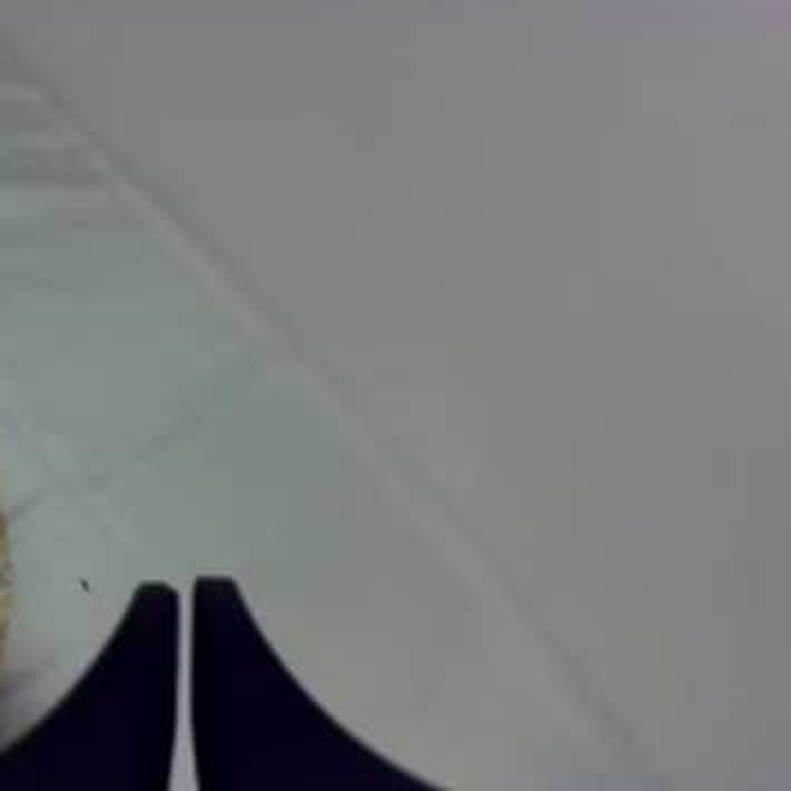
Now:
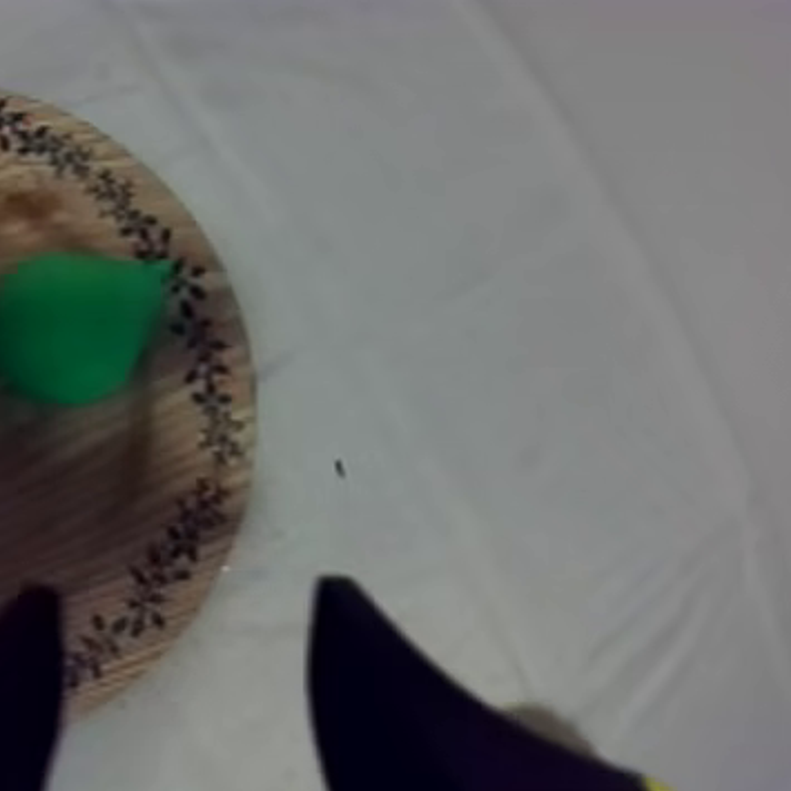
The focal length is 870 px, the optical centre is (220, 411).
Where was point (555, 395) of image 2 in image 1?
[266, 508]
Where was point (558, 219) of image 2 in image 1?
[248, 369]
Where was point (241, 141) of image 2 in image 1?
out of view
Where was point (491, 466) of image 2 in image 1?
[217, 571]
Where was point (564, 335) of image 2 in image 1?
[266, 459]
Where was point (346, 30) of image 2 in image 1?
[54, 245]
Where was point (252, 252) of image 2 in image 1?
out of view
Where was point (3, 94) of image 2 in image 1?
out of view
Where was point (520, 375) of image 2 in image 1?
[231, 496]
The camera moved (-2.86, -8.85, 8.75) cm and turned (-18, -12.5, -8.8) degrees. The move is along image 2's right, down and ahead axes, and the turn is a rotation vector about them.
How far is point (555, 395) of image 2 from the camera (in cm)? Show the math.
In image 1: (266, 508)
Lens distortion: too large to triangulate
Depth by eye ≈ 44.5 cm
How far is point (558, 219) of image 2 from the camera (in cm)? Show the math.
In image 1: (248, 369)
Lens distortion: too large to triangulate
Depth by eye ≈ 46.0 cm
